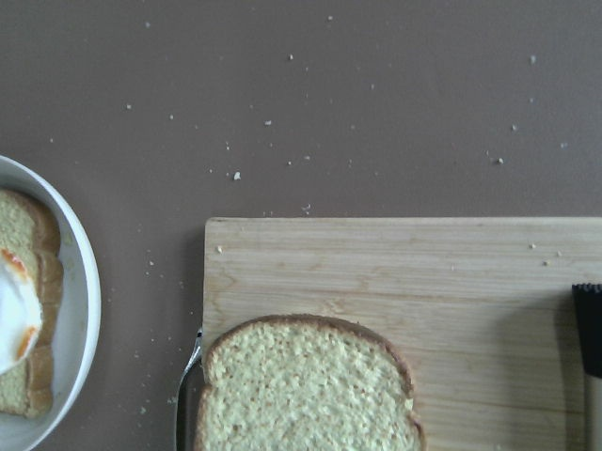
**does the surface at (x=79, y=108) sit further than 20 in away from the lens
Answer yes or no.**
no

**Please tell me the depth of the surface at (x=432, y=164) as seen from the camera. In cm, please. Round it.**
approximately 23 cm

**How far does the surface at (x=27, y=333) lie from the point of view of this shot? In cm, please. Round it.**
approximately 26 cm

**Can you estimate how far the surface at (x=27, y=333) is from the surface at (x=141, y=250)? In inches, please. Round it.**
approximately 3 in

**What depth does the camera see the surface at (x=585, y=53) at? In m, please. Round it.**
approximately 0.21 m

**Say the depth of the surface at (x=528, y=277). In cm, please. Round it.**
approximately 20 cm

